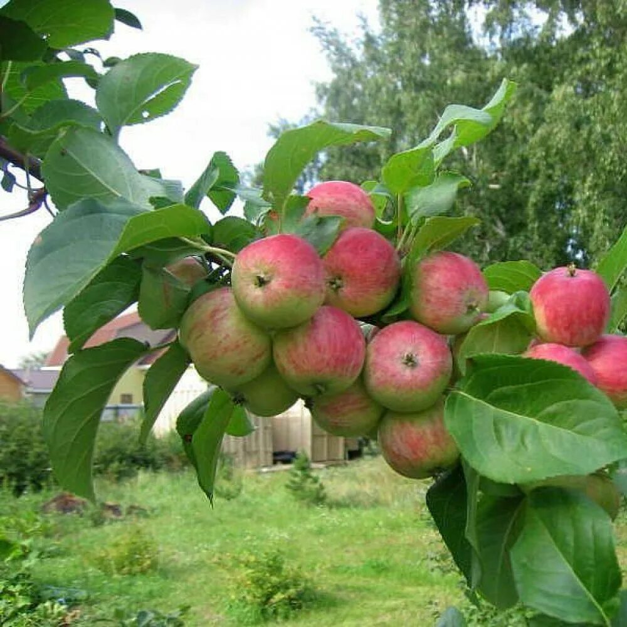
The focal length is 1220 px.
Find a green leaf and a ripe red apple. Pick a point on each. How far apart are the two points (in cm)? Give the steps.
Green leaf: at (94, 247), depth ≈ 64.0 cm
Ripe red apple: at (223, 340), depth ≈ 65.3 cm
Offset in the image plane ≈ 8.3 cm
Depth offset = 65.3 − 64.0 = 1.3 cm
Straight-line distance = √(offset in the image plane² + depth offset²) = √(8.3² + 1.3²) = 8.4 cm
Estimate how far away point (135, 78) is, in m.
0.689
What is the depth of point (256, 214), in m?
0.687
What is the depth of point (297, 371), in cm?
65.3
